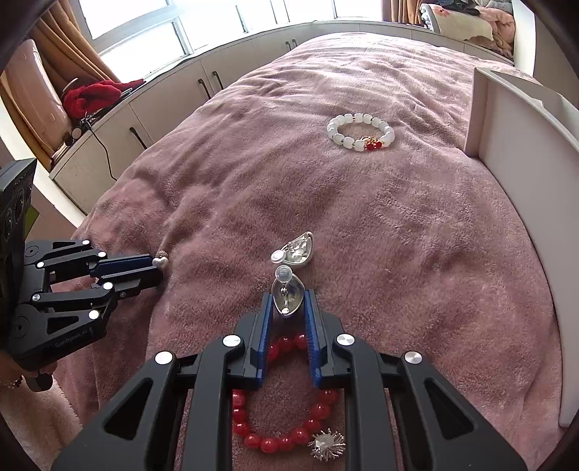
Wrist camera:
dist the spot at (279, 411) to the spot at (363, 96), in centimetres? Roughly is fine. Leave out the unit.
31
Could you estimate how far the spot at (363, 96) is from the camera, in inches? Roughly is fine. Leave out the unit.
9
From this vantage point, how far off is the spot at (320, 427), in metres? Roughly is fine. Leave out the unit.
0.09
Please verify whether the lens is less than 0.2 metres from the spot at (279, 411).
yes
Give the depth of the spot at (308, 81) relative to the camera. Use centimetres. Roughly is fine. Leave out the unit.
27
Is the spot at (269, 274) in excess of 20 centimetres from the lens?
no
